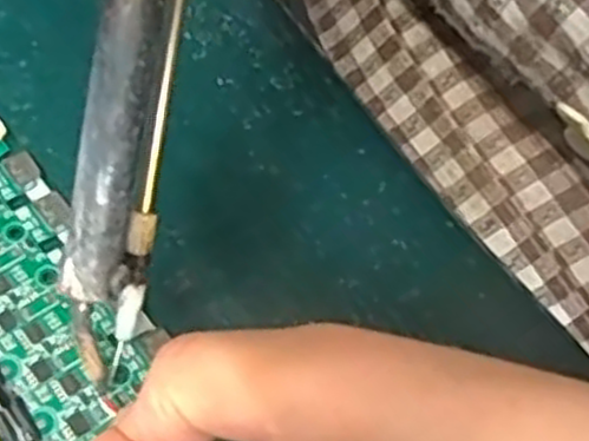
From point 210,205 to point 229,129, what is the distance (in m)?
0.026

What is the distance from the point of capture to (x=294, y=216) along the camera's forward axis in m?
0.248

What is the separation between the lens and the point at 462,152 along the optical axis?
30.1 cm

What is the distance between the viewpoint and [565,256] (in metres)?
0.291

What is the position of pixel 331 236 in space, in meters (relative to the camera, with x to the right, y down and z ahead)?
(0.009, 0.004, 0.246)

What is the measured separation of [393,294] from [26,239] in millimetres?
97

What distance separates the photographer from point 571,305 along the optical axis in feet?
0.950

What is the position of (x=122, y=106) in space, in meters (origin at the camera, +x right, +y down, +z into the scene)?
(-0.035, -0.023, 0.178)

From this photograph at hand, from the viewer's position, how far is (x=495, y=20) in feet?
0.809

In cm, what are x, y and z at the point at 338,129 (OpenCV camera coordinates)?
(1.2, -2.7, 26.4)

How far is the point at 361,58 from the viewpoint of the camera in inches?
12.72

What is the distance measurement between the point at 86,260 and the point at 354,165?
9.9 cm

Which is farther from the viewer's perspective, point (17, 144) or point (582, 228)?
point (582, 228)

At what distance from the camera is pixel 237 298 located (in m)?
0.232

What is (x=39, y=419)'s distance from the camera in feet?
0.661

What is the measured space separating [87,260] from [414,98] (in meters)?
0.159

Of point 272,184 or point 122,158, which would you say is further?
point 272,184

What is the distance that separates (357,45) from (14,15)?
0.123m

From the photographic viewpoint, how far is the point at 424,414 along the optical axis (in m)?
0.148

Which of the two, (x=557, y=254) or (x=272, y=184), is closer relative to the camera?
(x=272, y=184)

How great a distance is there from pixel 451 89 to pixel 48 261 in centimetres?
15.1

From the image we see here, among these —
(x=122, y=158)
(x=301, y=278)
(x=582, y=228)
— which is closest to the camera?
(x=122, y=158)

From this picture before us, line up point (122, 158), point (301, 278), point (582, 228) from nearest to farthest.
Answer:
point (122, 158), point (301, 278), point (582, 228)
